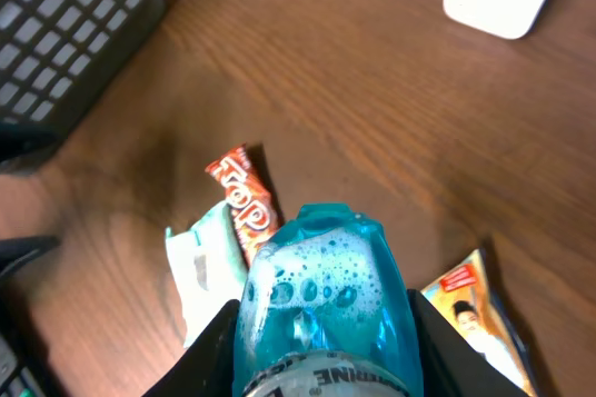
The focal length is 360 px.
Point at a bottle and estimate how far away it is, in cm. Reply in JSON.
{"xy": [328, 341], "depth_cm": 7.0}
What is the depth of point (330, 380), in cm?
6.2
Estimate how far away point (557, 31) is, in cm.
35.1
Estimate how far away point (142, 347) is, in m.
0.379
